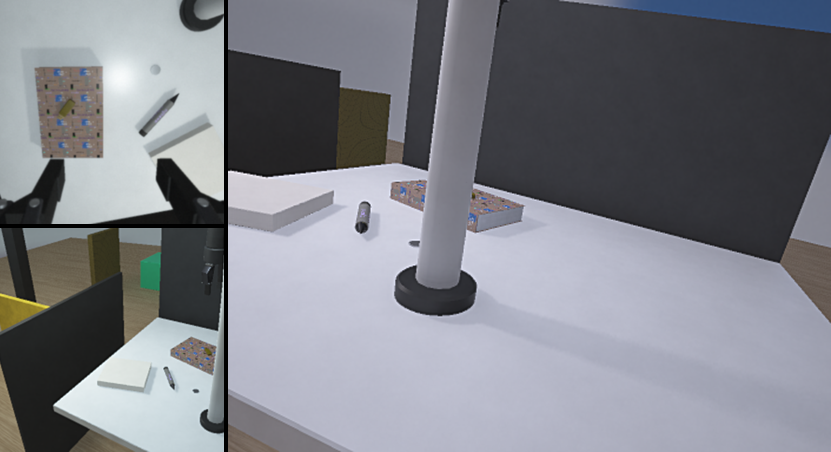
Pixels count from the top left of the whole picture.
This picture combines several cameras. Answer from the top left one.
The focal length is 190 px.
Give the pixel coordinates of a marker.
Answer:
[158, 116]

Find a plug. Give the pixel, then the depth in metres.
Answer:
(65, 109), 0.413 metres

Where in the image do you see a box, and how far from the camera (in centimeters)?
(201,159), 48.8 centimeters

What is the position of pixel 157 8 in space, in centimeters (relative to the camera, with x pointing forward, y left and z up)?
(40.9, -9.6, 22.4)

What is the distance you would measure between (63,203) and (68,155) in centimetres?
17.5

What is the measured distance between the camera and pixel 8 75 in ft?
1.392

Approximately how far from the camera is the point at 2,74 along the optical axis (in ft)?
1.388

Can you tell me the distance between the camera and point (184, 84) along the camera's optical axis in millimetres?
459

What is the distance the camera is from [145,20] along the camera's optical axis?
16.29 inches

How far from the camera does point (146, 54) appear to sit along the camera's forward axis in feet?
1.423

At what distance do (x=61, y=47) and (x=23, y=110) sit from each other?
0.183m

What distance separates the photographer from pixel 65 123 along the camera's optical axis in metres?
0.432

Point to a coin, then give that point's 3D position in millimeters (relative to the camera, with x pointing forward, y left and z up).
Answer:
(156, 70), at (443, -100, 97)

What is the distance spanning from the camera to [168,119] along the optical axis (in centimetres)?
48.0

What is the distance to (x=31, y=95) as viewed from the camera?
441 mm

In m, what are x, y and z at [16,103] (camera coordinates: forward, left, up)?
(0.443, 0.237, 0.022)

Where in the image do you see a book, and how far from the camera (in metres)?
[81,119], 0.431 metres
